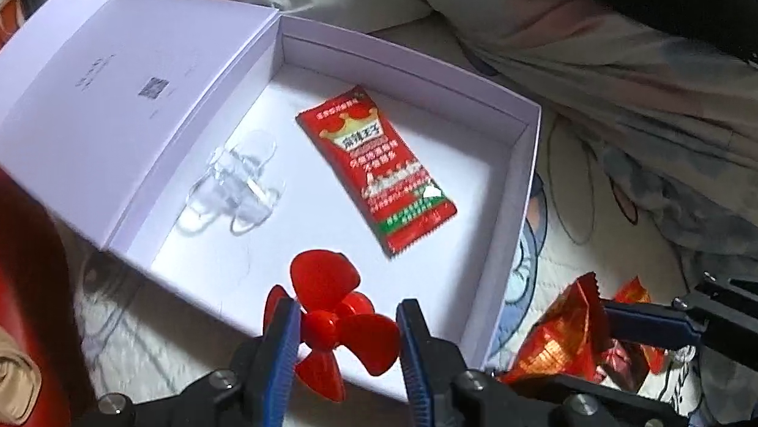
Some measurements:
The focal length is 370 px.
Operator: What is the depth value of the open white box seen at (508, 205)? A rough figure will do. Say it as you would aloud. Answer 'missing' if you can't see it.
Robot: two hundred fifty-two millimetres
